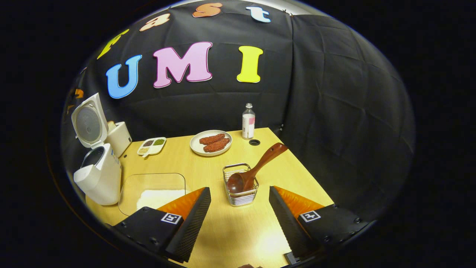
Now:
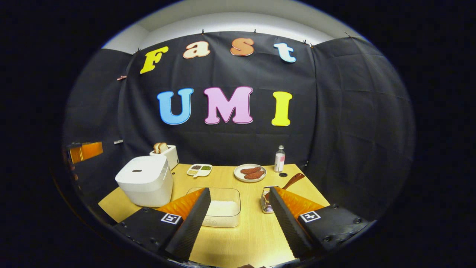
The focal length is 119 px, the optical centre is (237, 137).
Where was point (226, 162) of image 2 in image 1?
[183, 131]
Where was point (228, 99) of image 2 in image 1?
[181, 57]
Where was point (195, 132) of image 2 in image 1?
[144, 100]
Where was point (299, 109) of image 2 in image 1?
[271, 66]
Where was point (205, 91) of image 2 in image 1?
[154, 54]
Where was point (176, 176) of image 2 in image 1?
[127, 159]
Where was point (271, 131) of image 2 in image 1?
[236, 89]
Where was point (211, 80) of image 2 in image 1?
[163, 42]
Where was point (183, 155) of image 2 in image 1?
[136, 130]
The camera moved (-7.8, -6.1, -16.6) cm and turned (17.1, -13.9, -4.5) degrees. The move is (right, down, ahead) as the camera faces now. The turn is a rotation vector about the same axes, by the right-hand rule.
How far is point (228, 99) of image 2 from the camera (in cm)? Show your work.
In image 1: (181, 57)
Lens distortion: too large to triangulate
Depth by eye: about 82.1 cm
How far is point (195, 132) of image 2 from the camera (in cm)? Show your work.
In image 1: (144, 100)
Lens distortion: too large to triangulate
Depth by eye: about 85.2 cm
